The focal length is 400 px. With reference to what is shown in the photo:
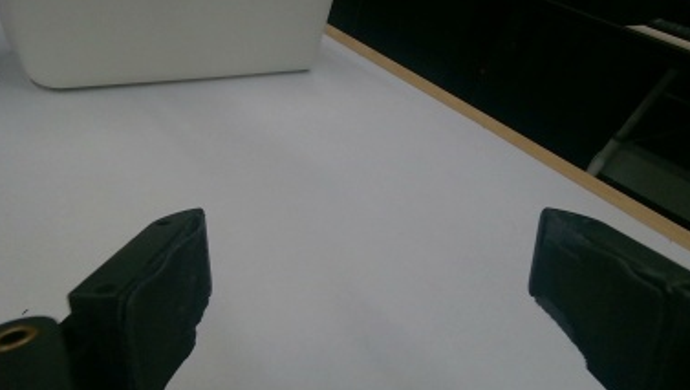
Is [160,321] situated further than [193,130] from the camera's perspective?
No

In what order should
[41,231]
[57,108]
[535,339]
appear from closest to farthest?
[41,231] → [535,339] → [57,108]

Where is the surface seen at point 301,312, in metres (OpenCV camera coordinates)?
(-0.022, 0.058, 0.196)

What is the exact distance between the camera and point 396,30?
1558 mm

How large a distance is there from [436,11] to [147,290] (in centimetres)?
161.5

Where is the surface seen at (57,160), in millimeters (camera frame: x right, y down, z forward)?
(-172, -21, 233)

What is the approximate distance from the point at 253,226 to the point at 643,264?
19.5 centimetres

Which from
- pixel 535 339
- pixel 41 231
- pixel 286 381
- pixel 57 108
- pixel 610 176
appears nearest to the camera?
pixel 286 381

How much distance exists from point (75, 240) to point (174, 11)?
0.652 ft

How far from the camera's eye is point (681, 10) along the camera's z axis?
132.9cm

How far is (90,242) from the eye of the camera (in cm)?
19.4

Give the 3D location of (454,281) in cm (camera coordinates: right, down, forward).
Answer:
(6.7, 5.2, 24.2)

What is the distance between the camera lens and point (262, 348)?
0.574 feet

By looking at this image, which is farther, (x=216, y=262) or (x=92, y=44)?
(x=92, y=44)

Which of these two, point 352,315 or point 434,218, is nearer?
point 352,315

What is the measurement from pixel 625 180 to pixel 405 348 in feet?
5.634

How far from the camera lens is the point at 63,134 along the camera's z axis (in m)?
0.253

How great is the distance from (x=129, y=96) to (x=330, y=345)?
25.4 centimetres

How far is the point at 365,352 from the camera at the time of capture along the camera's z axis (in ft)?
0.616

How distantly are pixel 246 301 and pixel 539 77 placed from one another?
65.21 inches

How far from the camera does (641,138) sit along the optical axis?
1.484m

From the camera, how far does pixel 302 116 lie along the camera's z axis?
359 mm

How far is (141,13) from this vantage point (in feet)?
0.953
